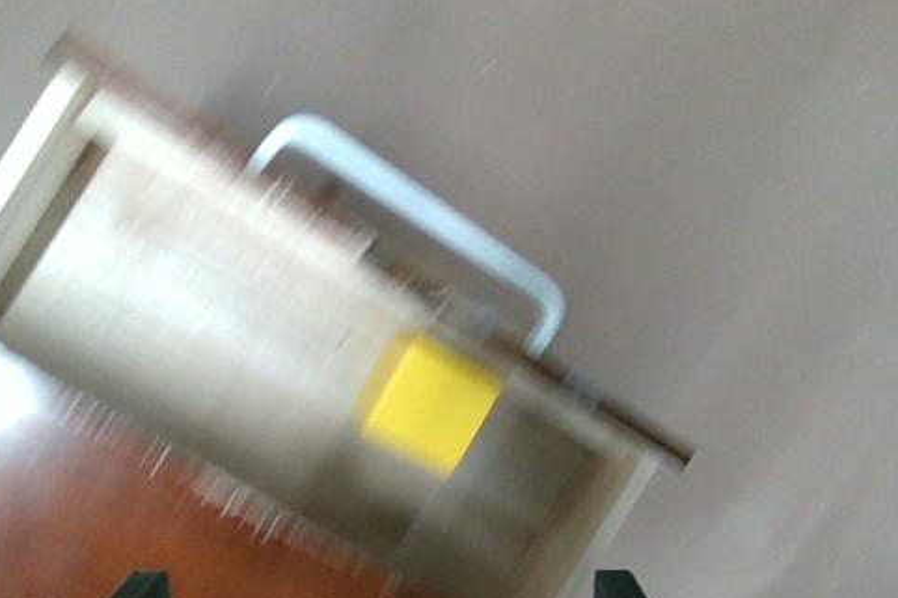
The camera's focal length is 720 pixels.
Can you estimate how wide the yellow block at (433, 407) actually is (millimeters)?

58 mm

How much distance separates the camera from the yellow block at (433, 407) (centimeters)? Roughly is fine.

35 cm

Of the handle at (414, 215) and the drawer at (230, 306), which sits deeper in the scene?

the handle

